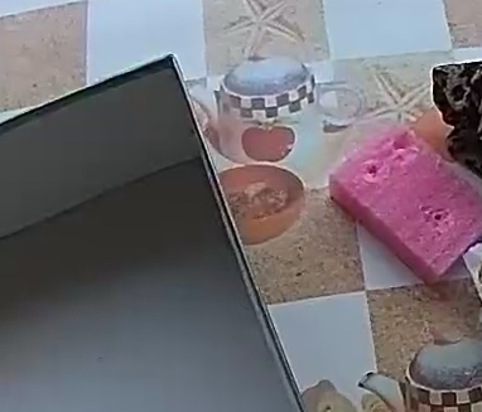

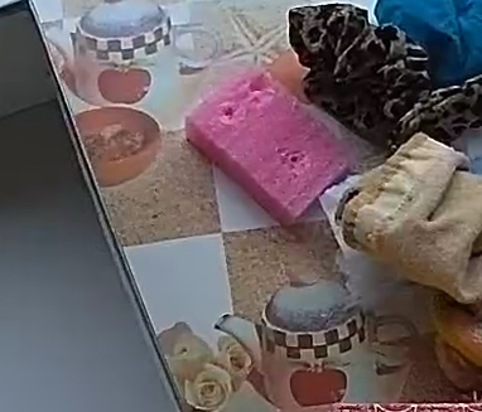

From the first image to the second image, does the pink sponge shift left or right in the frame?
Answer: Left.
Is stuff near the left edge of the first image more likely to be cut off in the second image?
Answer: Yes.
